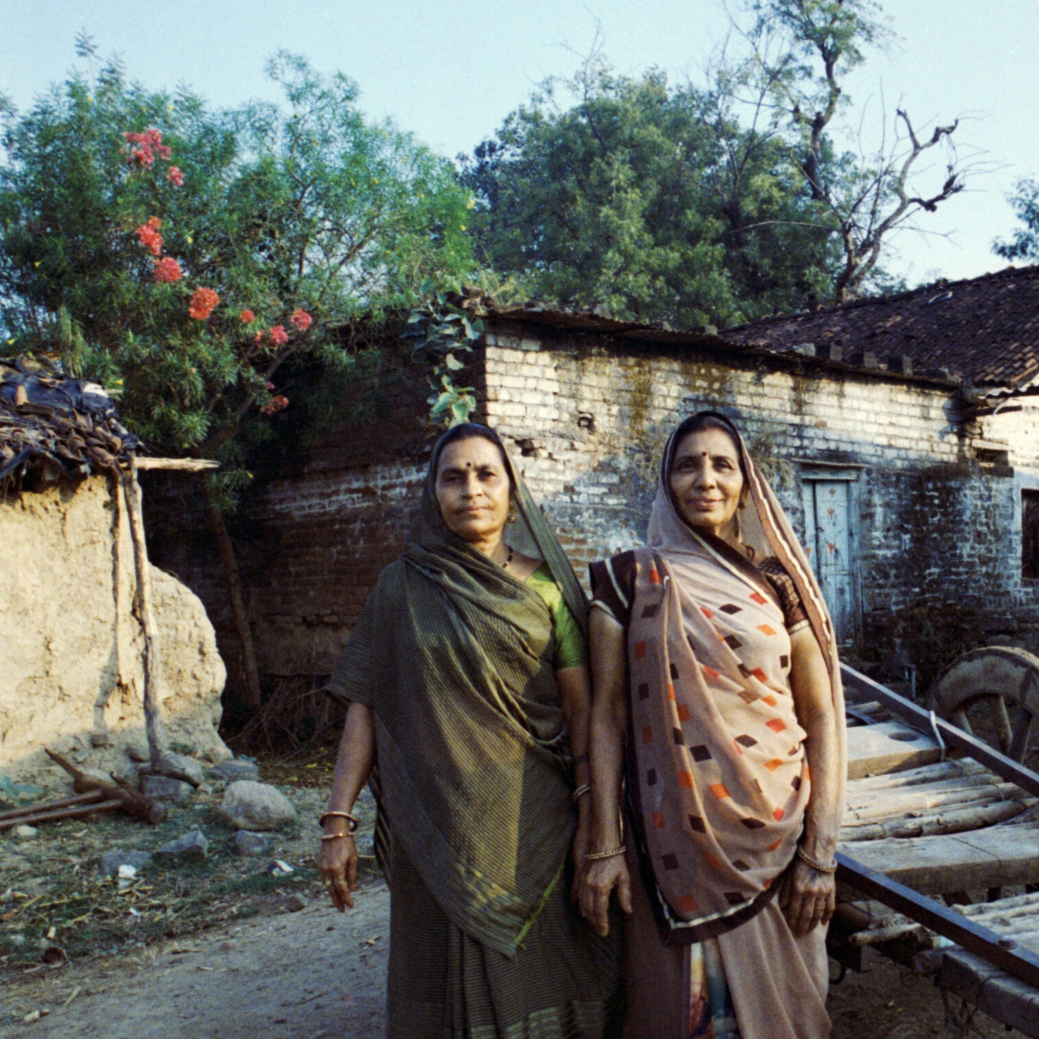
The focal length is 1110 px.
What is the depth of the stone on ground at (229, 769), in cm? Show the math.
Edge pixels: (206, 773), (258, 769)
Actual size ≈ 31.6 cm
Size in the image = √((258 - 206)² + (773 - 769)²) = 52 px
Distance = focal length × actual size / size in the image = 1110 × 31.6 / 52 = 674.5 cm
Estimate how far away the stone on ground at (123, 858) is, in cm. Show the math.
Edge pixels: (98, 866), (152, 855)
Actual size ≈ 26.1 cm
Size in the image = √((152 - 98)² + (866 - 855)²) = 55 px
Distance = focal length × actual size / size in the image = 1110 × 26.1 / 55 = 526.7 cm
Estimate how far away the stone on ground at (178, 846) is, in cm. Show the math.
Edge pixels: (155, 850), (209, 849)
Actual size ≈ 26.7 cm
Size in the image = √((209 - 155)² + (850 - 849)²) = 54 px
Distance = focal length × actual size / size in the image = 1110 × 26.7 / 54 = 548.8 cm
